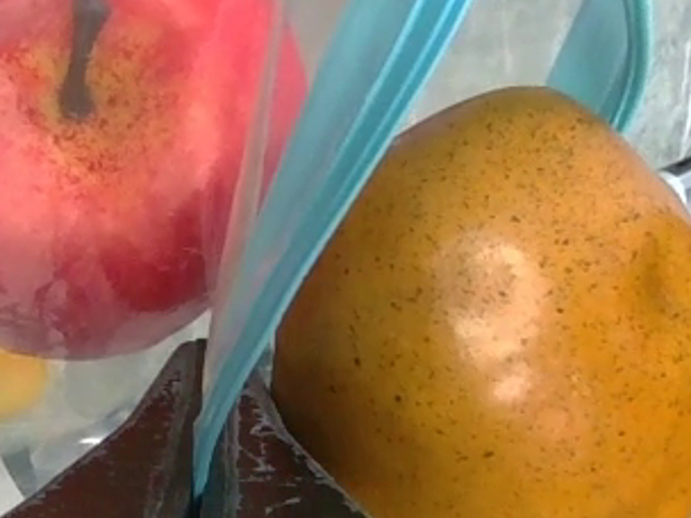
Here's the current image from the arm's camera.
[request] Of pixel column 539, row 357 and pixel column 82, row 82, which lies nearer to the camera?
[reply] Pixel column 539, row 357
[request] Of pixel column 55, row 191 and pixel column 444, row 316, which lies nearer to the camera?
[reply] Pixel column 444, row 316
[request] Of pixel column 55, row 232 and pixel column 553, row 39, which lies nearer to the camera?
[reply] Pixel column 55, row 232
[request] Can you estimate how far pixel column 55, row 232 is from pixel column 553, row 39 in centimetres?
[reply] ~38.2 centimeters
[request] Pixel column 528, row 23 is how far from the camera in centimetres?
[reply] ~46.7 centimeters
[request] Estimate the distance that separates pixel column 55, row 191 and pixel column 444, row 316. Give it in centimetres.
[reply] ~6.2 centimeters
